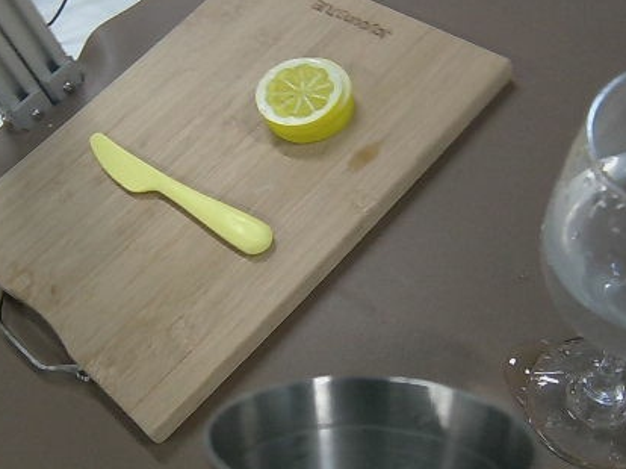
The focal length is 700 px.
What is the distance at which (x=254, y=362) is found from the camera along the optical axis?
40.2 cm

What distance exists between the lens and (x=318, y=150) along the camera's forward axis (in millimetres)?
461

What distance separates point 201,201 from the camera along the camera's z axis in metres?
0.445

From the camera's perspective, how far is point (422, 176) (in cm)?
45.4

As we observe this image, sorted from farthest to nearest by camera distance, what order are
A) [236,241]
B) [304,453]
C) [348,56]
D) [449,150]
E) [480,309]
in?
[348,56], [449,150], [236,241], [480,309], [304,453]

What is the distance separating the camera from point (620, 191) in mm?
196

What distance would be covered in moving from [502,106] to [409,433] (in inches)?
12.64

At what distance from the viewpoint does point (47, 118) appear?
21.33 inches

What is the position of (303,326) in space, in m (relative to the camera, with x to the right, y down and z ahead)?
(-0.006, 0.054, 0.410)

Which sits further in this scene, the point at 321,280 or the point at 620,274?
the point at 321,280

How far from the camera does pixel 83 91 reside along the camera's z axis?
55.2cm

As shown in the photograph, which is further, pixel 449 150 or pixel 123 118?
pixel 123 118

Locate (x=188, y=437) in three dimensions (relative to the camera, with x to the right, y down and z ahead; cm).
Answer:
(-6.9, 11.3, 38.3)

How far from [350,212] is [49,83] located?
0.266 m

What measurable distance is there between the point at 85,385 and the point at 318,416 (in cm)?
25.5

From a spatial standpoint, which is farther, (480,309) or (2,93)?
(2,93)

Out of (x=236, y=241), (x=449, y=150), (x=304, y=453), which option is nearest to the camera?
(x=304, y=453)

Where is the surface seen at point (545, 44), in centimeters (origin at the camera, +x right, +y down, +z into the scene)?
(15.9, -13.0, 49.8)

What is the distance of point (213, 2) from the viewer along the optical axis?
0.567m

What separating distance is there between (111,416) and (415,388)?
0.249m

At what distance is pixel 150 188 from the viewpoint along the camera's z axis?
462mm

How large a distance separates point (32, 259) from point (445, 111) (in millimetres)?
284

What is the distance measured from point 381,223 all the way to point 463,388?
0.118 meters
